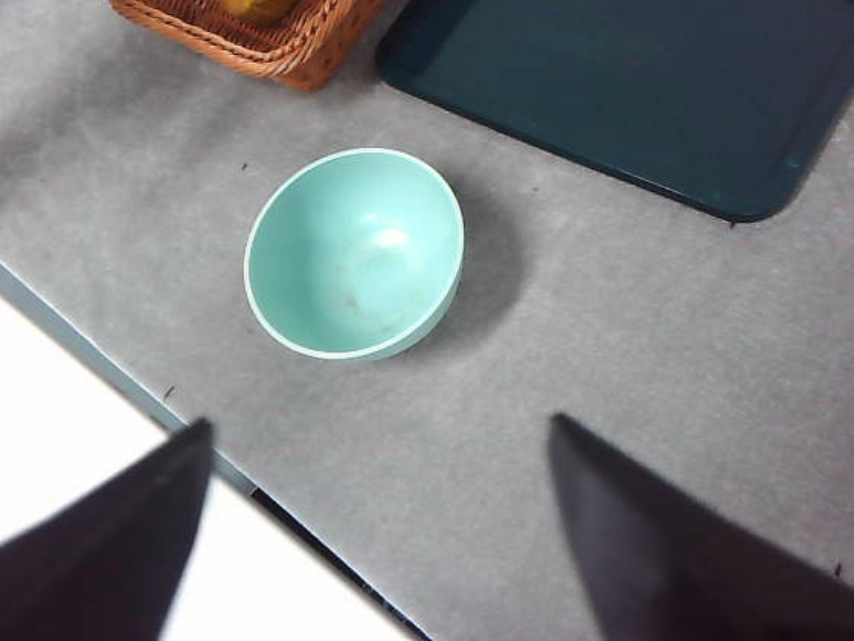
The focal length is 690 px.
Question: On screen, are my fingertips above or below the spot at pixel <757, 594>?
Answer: Above

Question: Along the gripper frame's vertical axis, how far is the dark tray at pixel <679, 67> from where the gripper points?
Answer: Up by 3.8 cm

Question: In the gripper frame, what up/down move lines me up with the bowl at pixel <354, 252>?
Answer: Down by 6.7 cm

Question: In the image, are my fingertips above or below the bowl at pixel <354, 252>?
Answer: Below

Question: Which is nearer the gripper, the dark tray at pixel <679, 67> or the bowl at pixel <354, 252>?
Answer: The bowl

